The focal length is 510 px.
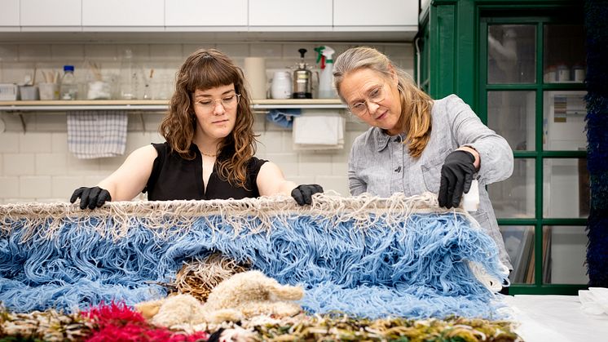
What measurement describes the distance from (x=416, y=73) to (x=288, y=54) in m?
0.79

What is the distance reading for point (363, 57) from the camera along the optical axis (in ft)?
4.91

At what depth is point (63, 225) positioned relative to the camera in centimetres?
118

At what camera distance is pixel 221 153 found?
161 cm

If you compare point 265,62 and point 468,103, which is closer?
point 468,103

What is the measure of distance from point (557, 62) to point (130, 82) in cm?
242

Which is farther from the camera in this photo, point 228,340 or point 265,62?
point 265,62

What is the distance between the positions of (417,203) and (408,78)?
23.1 inches

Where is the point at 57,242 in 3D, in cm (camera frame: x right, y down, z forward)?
(-57, 16, 118)

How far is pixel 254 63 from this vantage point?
295 cm

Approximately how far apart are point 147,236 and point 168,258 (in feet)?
0.23

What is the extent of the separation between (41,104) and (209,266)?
7.65ft

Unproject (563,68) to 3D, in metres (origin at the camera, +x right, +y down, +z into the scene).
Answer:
(1.35, -0.53, 2.65)

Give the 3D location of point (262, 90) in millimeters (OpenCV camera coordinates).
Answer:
(-240, -470, 2961)

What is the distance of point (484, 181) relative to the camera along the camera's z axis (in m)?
1.34

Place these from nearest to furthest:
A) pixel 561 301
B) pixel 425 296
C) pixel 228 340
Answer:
pixel 228 340 → pixel 425 296 → pixel 561 301

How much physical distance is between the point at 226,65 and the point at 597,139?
1641 millimetres

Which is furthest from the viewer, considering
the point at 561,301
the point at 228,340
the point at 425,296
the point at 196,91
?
the point at 561,301

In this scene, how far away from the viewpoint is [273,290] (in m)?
0.94

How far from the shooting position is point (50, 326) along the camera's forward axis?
87cm

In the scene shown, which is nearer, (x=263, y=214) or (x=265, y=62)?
(x=263, y=214)

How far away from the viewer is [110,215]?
1.19 meters

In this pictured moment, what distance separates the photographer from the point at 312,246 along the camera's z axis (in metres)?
1.14
